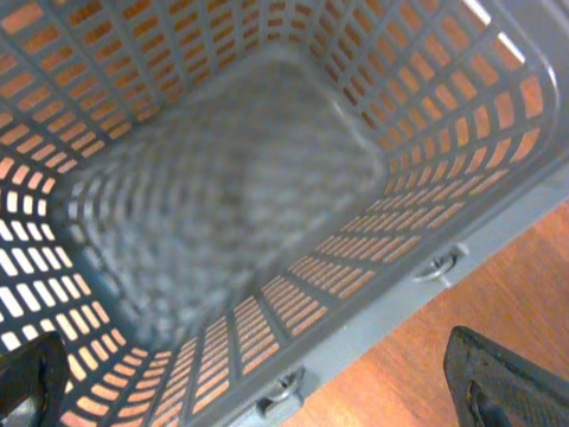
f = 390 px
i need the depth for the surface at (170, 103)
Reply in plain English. The surface at (170, 103) sits about 44.2 cm away.
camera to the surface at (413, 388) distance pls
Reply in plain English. That's 46.9 cm.
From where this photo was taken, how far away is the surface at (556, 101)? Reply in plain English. Close to 24.4 cm.
